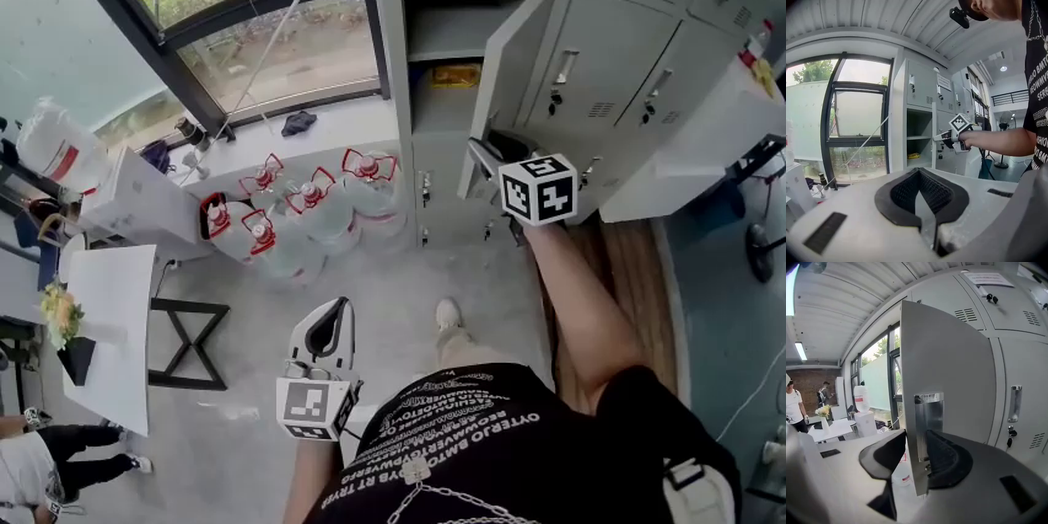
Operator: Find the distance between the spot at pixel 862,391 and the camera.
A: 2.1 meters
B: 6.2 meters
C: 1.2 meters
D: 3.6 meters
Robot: C: 1.2 meters
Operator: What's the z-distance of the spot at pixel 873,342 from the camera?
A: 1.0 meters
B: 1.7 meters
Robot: B: 1.7 meters
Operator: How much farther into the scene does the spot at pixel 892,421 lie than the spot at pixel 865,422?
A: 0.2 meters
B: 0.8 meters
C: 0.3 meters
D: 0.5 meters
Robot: C: 0.3 meters
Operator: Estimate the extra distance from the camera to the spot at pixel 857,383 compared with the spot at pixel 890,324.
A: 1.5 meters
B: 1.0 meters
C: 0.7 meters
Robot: B: 1.0 meters
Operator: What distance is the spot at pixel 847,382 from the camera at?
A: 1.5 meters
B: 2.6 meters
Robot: B: 2.6 meters
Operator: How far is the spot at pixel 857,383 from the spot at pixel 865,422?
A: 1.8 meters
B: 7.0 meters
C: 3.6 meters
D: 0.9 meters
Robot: A: 1.8 meters
